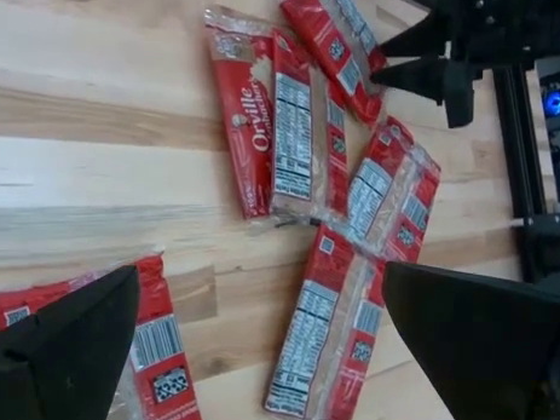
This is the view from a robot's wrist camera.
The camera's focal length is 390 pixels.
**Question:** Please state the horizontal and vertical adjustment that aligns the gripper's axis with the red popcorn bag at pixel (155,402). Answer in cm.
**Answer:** You'd move 5.7 cm to the left and 15.3 cm down.

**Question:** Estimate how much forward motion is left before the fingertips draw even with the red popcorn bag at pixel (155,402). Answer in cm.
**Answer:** I'd say 10.7 cm.

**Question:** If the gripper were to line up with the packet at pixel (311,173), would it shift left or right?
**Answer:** The packet at pixel (311,173)? right.

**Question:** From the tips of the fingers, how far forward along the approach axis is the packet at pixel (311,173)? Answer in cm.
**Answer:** 24.9 cm from the fingertips.

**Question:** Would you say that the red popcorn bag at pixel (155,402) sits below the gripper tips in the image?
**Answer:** Yes.

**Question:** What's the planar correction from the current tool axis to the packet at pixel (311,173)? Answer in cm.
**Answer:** To center the packet at pixel (311,173) on the tool axis, the gripper moves 6.7 cm to the right and 3.0 cm down.

